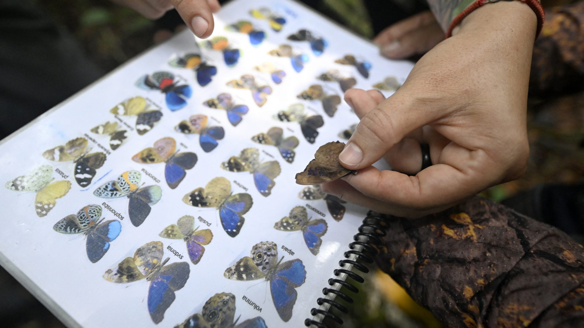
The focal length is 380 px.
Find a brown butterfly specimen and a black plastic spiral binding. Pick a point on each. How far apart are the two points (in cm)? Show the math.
Brown butterfly specimen: pixel (324, 165), depth: about 20.1 cm
Black plastic spiral binding: pixel (363, 255), depth: about 20.2 cm
Offset across the image: about 5.2 cm
Depth offset = 20.2 - 20.1 = 0.1 cm
Distance = sqrt(offset across the image^2 + depth offset^2) = sqrt(5.2^2 + 0.1^2) = 5.2 cm
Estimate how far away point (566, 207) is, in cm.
28.7
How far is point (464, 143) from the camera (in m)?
0.190
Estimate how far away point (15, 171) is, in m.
0.206
